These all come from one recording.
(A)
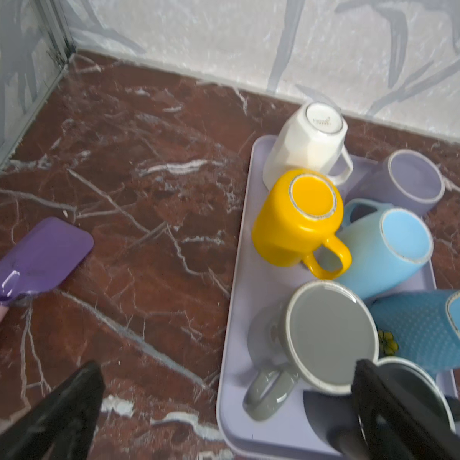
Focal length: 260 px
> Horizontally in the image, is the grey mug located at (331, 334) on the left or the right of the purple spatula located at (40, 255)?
Right
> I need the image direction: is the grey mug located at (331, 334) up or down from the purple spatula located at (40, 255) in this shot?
Down
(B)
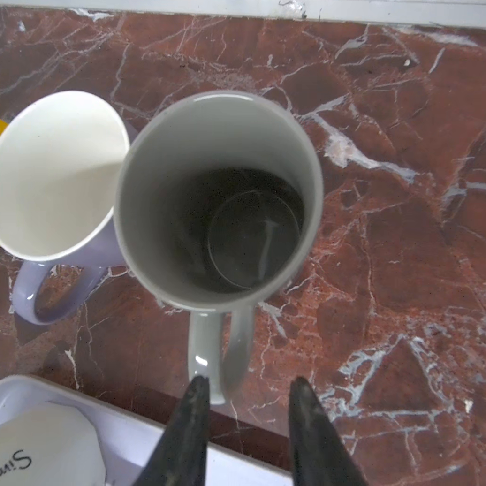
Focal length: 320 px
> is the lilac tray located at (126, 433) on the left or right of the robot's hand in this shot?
Left
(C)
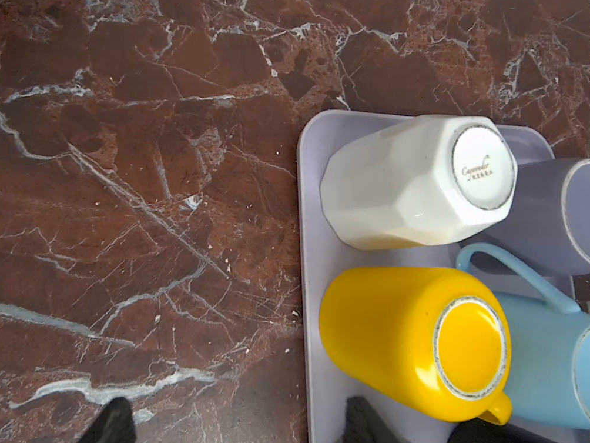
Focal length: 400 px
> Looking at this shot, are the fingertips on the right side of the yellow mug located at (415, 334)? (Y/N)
N
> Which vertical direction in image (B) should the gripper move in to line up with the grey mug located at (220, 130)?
Up
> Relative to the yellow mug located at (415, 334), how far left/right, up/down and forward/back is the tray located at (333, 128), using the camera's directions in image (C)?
Left: 2cm / up: 12cm / forward: 11cm
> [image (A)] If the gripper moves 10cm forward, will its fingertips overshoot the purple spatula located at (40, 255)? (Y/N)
N
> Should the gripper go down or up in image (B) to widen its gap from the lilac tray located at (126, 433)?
Up
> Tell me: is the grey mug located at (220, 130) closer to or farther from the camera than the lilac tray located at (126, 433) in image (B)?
Closer
